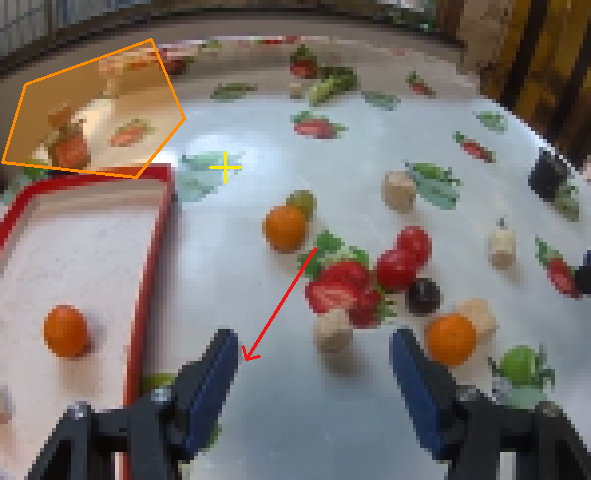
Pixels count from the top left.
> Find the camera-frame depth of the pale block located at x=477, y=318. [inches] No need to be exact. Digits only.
7
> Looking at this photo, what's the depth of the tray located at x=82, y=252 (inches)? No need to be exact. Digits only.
9
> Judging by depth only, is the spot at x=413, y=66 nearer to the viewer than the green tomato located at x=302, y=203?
No.
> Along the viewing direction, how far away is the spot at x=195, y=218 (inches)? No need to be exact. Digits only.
10
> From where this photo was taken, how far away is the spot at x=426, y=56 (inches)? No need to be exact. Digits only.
22
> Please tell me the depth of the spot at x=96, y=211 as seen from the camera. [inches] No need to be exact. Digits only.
10
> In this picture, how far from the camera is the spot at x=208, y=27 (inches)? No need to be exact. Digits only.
40
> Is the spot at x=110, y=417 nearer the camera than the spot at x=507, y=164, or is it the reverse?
spot at x=110, y=417
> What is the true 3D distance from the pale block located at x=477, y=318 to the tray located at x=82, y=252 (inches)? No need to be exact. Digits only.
13
